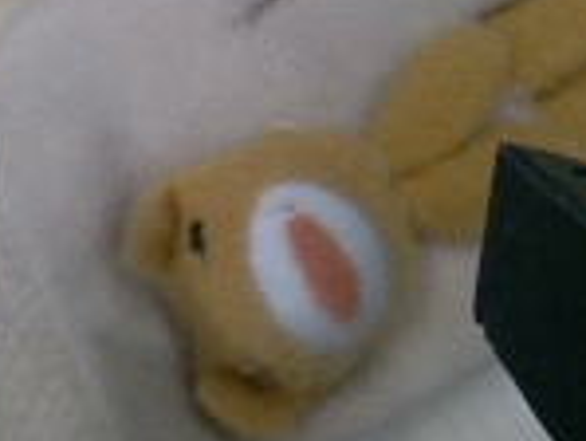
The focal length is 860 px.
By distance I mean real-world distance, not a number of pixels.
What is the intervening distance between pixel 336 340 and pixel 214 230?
0.023 metres

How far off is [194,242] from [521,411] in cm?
6.7

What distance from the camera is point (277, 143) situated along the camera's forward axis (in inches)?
5.28

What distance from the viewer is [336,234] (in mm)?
124

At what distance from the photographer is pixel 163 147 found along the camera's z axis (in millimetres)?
138

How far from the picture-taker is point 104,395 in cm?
13.1

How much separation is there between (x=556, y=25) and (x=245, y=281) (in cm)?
7.2

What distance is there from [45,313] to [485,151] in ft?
0.245

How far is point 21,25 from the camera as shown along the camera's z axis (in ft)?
0.461

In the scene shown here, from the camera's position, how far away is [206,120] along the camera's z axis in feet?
0.461

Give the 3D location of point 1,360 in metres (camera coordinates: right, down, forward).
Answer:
(-0.045, 0.022, 0.129)

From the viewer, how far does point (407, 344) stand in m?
0.155

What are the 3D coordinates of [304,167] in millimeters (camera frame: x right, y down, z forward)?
(1, -8, 130)

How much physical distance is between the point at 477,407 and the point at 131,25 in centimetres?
8.8

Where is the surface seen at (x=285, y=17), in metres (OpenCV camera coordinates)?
(-0.002, -0.036, 0.149)

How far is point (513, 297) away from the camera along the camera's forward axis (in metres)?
0.099

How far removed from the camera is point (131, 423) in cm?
13.1
